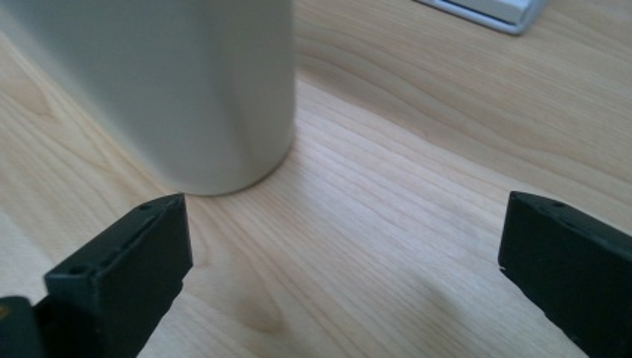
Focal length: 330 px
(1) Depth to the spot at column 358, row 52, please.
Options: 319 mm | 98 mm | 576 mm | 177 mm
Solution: 177 mm
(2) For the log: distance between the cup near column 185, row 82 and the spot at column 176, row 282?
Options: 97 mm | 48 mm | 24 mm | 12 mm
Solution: 48 mm
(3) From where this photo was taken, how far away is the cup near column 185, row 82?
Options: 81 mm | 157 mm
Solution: 81 mm
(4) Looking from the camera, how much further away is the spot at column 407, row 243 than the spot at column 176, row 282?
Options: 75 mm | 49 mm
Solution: 49 mm
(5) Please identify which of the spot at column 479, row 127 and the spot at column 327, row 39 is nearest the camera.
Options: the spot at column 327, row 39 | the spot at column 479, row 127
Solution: the spot at column 479, row 127
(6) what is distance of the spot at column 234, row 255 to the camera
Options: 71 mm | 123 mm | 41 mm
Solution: 123 mm
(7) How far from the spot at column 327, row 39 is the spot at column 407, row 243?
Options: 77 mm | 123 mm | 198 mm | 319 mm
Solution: 123 mm
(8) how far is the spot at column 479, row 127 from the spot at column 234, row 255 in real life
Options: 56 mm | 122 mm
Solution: 122 mm
